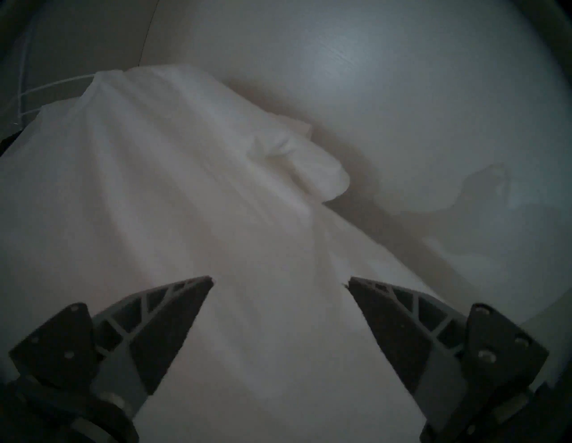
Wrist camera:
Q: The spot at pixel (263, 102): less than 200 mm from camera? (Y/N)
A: N
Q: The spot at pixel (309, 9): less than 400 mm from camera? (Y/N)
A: Y
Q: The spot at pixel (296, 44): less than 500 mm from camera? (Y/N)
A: Y
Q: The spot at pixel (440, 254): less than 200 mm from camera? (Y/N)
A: N
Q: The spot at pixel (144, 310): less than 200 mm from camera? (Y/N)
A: Y
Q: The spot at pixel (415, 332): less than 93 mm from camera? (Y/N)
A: Y
